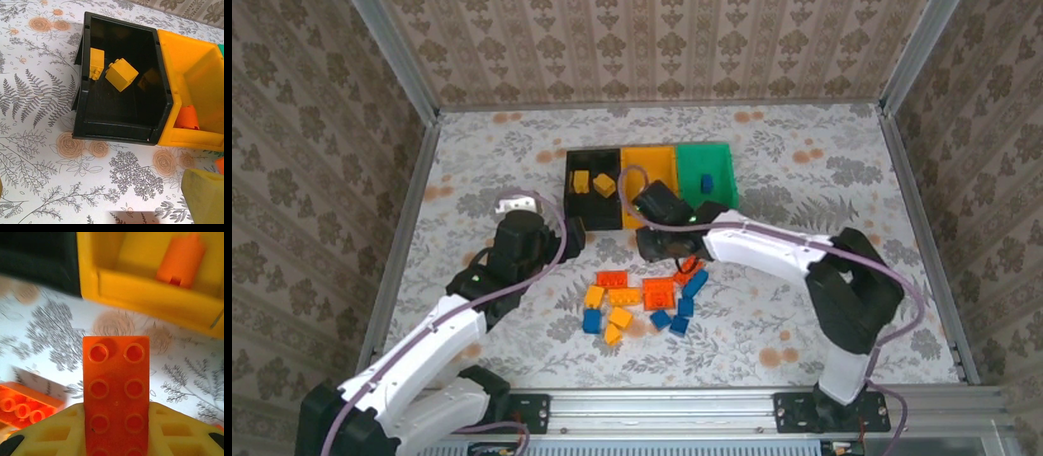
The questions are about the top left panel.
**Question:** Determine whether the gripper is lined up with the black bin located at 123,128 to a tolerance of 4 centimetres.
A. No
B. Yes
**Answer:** A.

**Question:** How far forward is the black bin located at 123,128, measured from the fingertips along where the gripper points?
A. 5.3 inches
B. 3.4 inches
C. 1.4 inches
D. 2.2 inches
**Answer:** A.

